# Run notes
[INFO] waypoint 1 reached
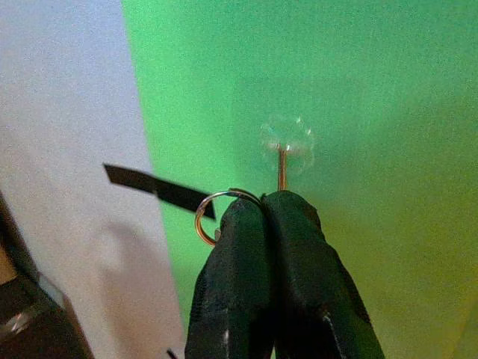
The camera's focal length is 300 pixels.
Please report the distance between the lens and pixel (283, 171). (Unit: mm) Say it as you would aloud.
one hundred twenty-two millimetres
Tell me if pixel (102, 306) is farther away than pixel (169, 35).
yes
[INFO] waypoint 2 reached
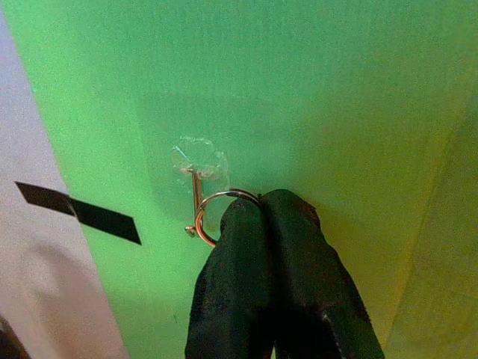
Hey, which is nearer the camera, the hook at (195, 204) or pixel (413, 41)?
pixel (413, 41)
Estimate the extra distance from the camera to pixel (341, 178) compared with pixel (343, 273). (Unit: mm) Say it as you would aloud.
twenty-one millimetres
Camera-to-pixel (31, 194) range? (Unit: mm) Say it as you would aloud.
two hundred millimetres
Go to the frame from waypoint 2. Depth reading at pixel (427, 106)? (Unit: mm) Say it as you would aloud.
seventy-three millimetres
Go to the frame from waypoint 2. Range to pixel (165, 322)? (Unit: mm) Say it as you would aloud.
one hundred seventy-five millimetres
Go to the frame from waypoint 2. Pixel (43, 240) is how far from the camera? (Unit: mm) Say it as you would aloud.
two hundred twenty-six millimetres
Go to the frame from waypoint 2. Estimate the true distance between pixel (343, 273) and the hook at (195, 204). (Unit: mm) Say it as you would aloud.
sixty-three millimetres
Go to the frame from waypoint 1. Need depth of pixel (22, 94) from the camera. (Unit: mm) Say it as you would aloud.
two hundred eighty-one millimetres
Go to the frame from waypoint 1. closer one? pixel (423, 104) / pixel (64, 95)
pixel (423, 104)
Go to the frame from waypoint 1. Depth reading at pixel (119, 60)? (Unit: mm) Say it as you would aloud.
one hundred sixty-eight millimetres
